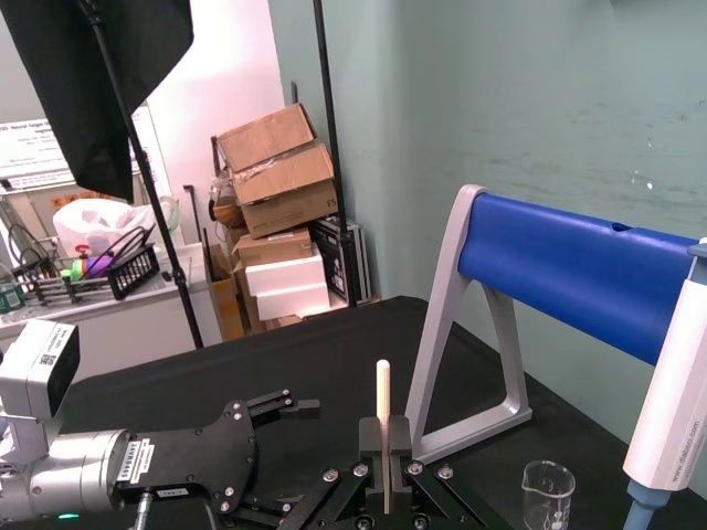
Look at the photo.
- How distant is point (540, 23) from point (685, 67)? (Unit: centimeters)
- 27.2 centimeters
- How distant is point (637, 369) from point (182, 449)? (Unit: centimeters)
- 73.0 centimeters
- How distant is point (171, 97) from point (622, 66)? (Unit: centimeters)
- 224.4 centimeters
